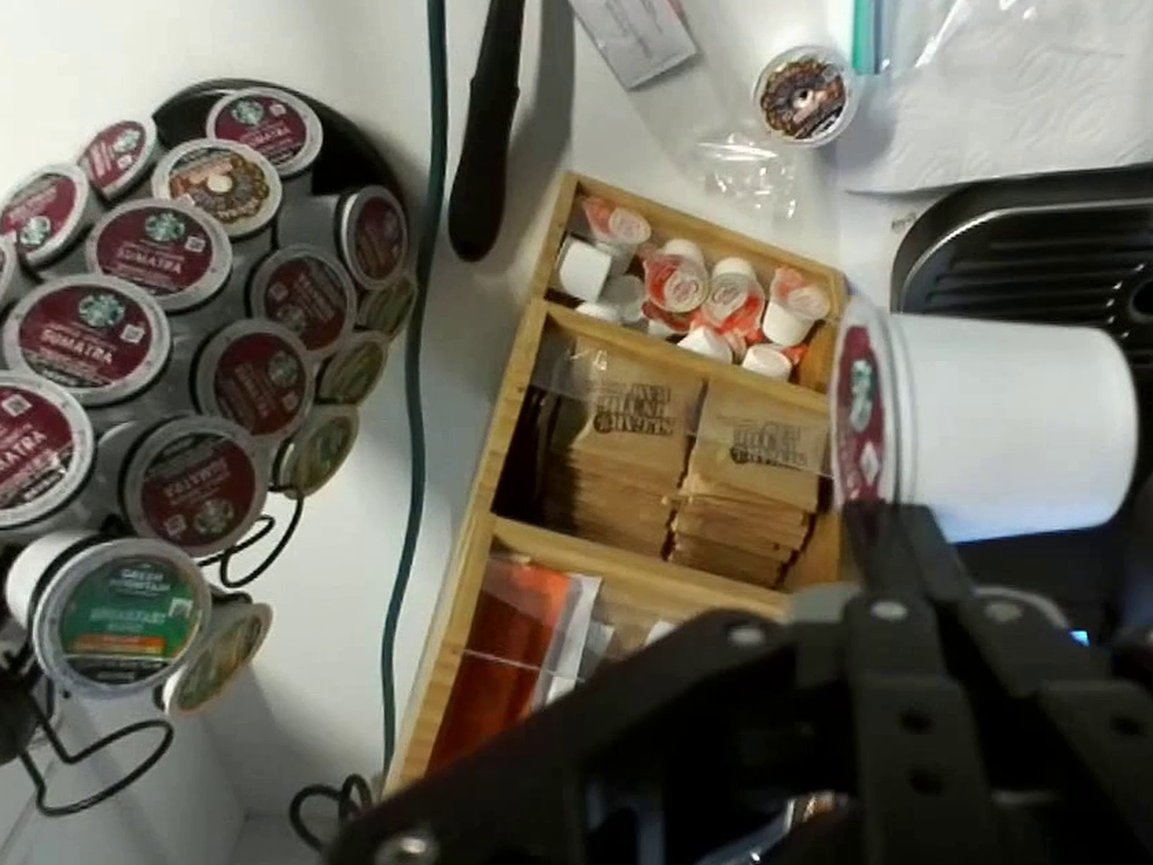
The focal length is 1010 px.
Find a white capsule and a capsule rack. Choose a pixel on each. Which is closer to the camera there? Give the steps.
White capsule: pixel (1010, 426), depth: about 17.0 cm
Capsule rack: pixel (98, 328), depth: about 35.5 cm
Compare the depths: 17.0 < 35.5
Closer to the camera: white capsule
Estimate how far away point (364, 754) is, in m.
0.971
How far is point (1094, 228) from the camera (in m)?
0.533
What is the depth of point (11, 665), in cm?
32.8
